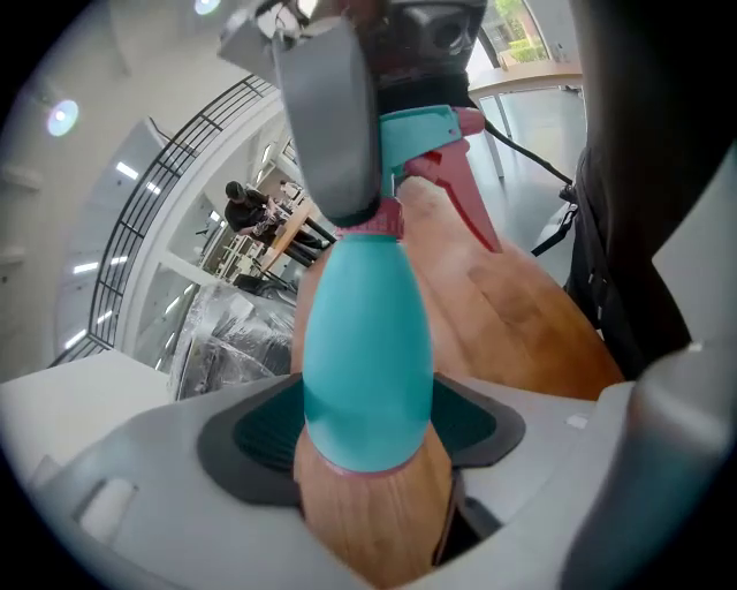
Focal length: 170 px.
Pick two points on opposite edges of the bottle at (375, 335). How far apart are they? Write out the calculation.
Physical span ≈ 5.4 cm
Edges: (305, 335), (428, 335)
Span in pixels = 428 − 305 = 123 px
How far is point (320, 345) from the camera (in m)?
0.068
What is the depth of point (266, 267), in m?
1.453
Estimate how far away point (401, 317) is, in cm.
6.5
